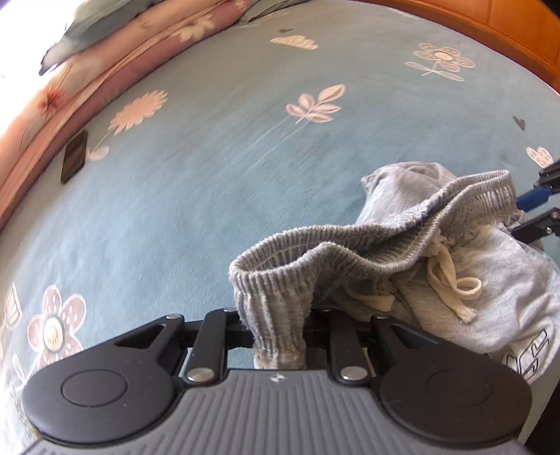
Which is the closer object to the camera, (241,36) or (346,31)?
(346,31)

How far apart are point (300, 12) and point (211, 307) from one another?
879 mm

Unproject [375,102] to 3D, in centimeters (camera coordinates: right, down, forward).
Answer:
(15.1, -20.6, 34.3)

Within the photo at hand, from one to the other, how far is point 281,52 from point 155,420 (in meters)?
0.608

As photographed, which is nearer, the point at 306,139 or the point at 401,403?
the point at 401,403

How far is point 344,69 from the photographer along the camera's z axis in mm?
396

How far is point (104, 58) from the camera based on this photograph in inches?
17.16

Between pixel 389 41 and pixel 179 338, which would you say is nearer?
pixel 179 338

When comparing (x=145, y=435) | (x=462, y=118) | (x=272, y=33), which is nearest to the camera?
(x=145, y=435)

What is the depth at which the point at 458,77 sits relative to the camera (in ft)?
1.180

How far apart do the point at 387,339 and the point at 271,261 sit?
0.168 ft

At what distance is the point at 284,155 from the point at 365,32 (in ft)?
1.611

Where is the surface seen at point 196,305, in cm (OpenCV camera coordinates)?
(-8.1, 7.0, 24.8)

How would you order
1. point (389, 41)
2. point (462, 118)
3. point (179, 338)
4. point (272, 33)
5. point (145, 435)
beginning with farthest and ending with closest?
point (272, 33)
point (389, 41)
point (462, 118)
point (179, 338)
point (145, 435)

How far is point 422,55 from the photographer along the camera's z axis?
407mm

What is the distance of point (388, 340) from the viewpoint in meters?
0.072

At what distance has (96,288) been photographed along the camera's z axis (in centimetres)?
27.7

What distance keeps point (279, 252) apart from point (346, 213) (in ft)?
0.608

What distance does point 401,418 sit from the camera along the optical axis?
0.129ft

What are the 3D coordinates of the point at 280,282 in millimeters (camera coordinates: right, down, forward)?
(1, 15, 84)

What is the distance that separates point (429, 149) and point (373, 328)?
0.998ft

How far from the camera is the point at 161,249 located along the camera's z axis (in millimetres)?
285

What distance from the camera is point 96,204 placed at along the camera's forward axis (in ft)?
1.137
